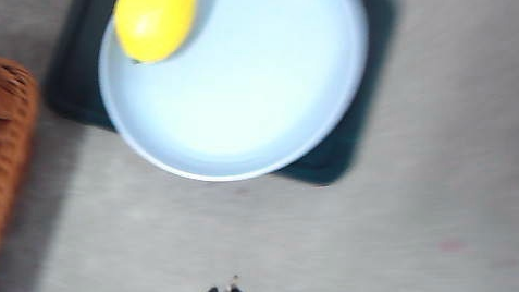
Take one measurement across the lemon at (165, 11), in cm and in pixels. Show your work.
True span ≈ 6.0 cm
Opposite edges: (114, 11), (195, 11)
Span in pixels = 195 - 114 = 81 px
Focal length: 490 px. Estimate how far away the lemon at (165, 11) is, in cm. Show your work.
Distance = focal length * true span / span in pixels = 490 * 6.0 / 81 = 36.3 cm
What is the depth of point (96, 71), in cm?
41.9
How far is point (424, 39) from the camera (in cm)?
38.4
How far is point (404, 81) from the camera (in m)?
0.382
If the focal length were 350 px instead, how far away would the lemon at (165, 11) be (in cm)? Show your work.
Distance = focal length * true span / span in pixels = 350 * 6.0 / 81 = 25.9 cm
